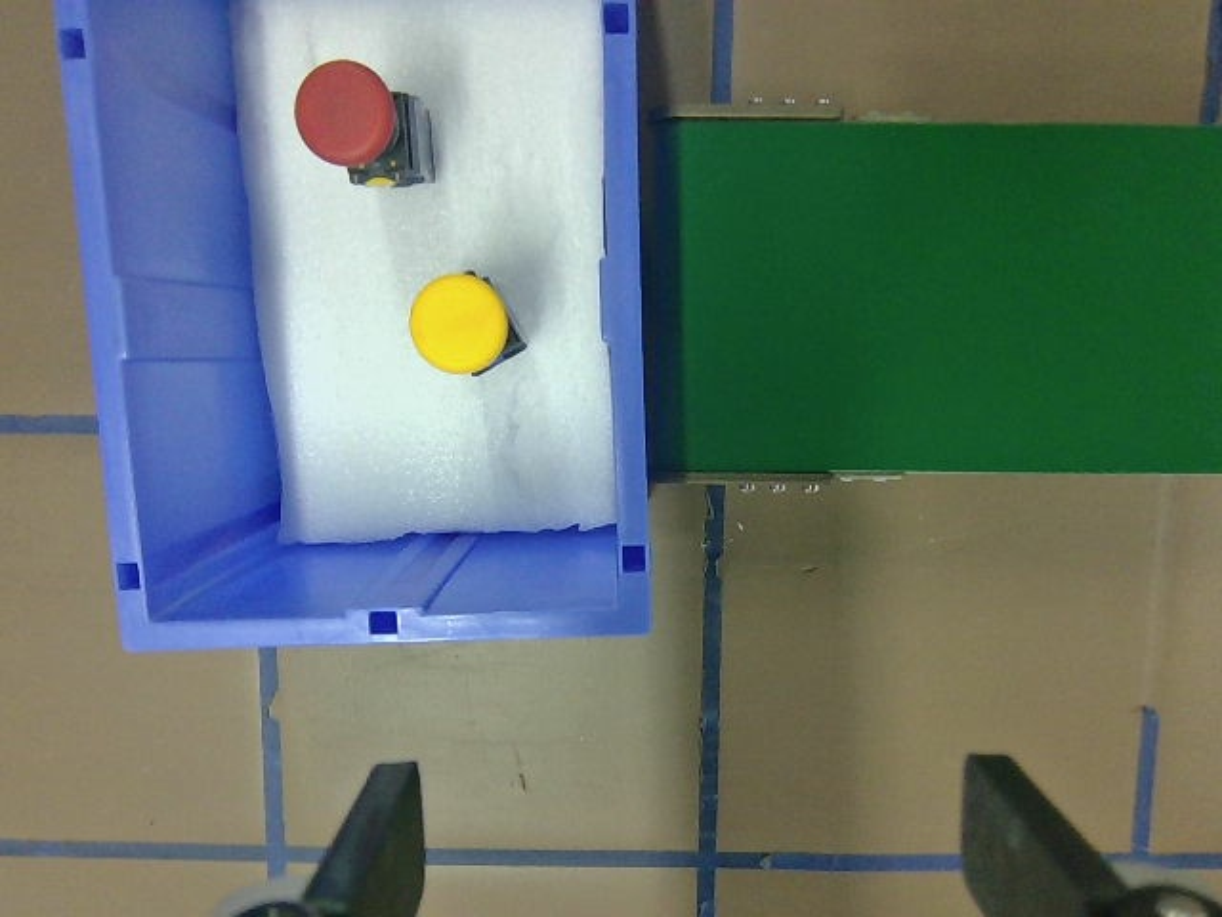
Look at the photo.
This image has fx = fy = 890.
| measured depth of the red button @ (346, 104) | 336 millimeters |
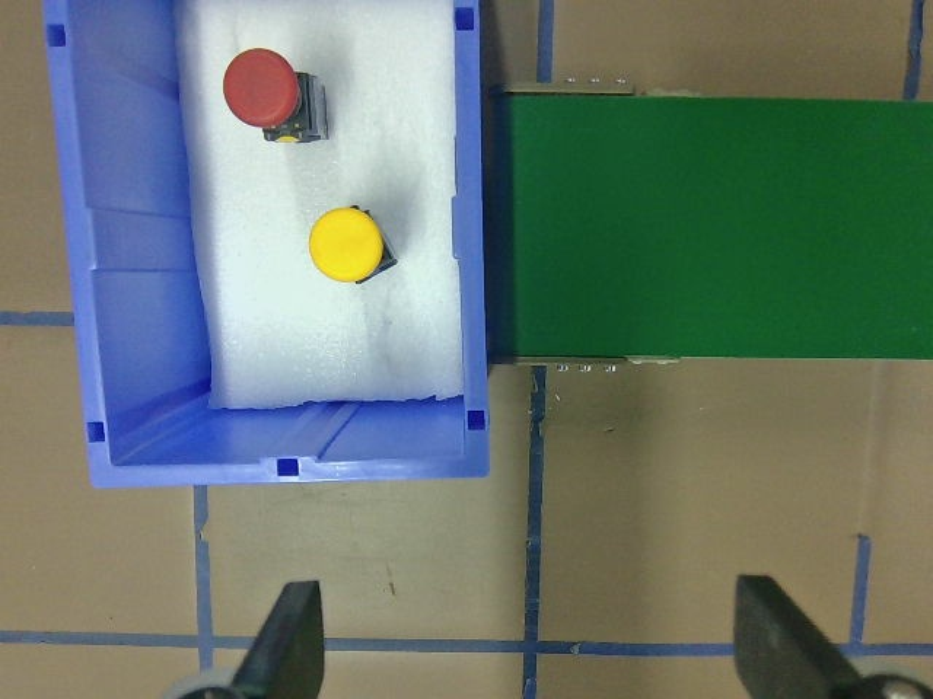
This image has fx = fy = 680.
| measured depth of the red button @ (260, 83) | 342 millimeters |
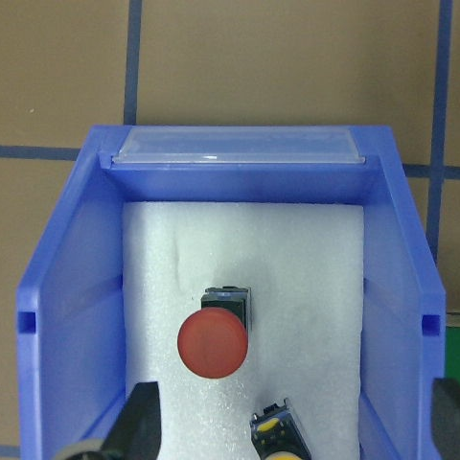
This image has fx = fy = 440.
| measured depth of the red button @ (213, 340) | 239 millimeters |
